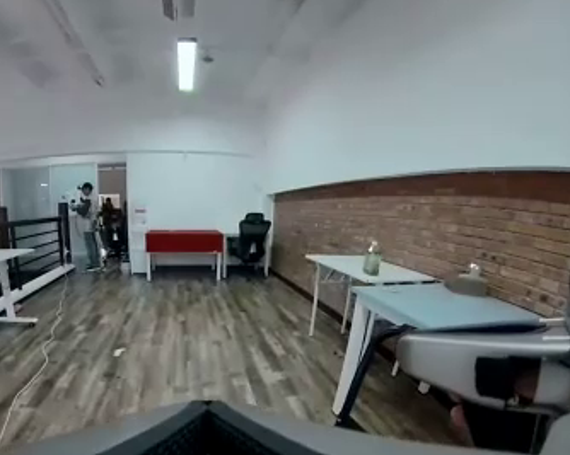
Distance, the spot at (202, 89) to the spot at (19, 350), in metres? Somewhere around 4.722 metres.
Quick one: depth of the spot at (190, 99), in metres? Estimated at 4.241 metres.
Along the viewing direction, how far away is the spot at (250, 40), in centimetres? 290.6 centimetres, roughly.
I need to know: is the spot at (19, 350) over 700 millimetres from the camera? yes
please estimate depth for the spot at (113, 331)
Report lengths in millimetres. Looks like 1749 millimetres.
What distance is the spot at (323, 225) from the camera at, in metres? Roughly 3.075 metres.
